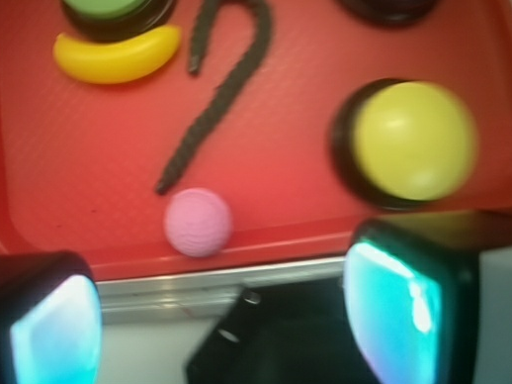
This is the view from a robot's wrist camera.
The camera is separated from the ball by 19.1 cm.
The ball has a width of 4.1 cm.
